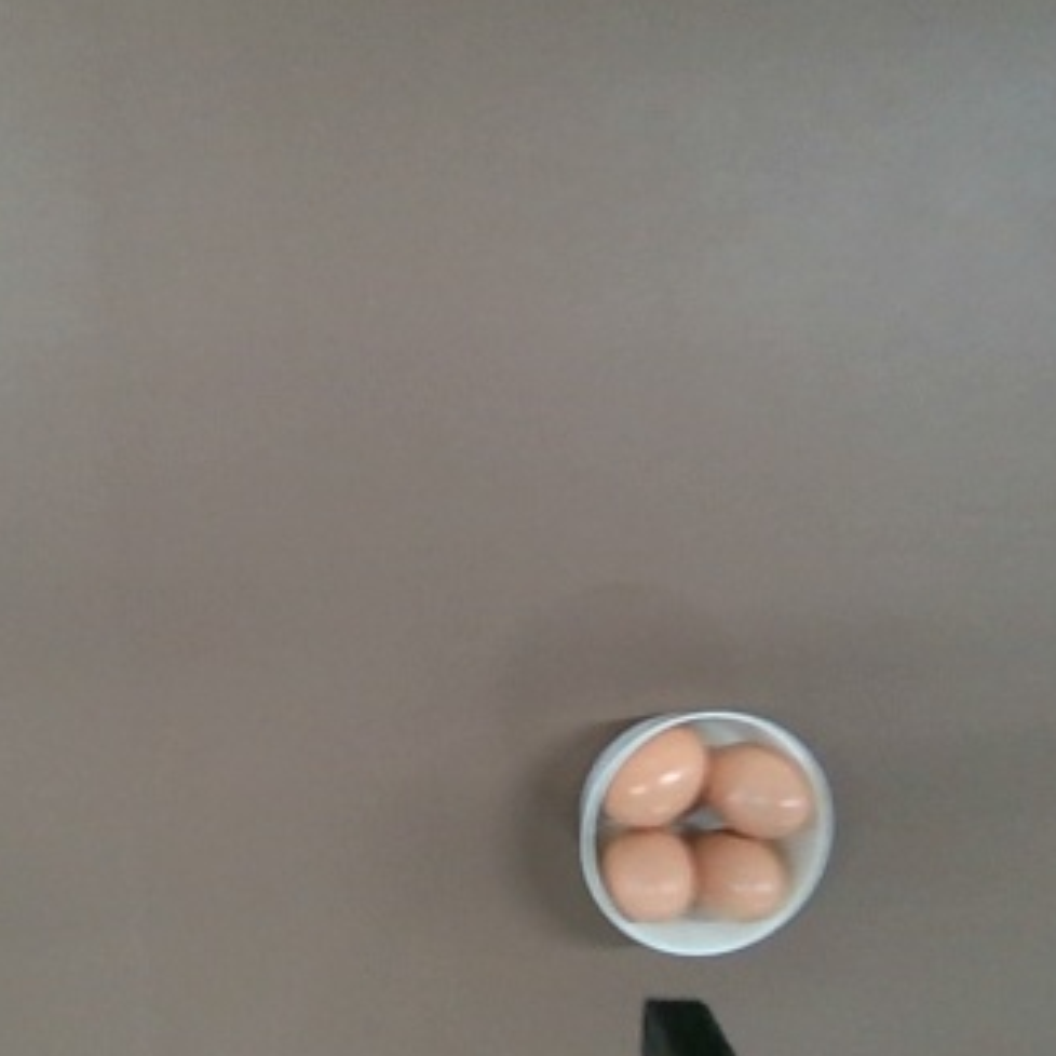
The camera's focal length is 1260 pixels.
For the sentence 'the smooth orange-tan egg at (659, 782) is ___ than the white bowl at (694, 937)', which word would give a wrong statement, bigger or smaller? Bigger
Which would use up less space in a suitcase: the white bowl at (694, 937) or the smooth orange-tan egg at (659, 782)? The smooth orange-tan egg
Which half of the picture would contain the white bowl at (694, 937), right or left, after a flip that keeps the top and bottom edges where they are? Left
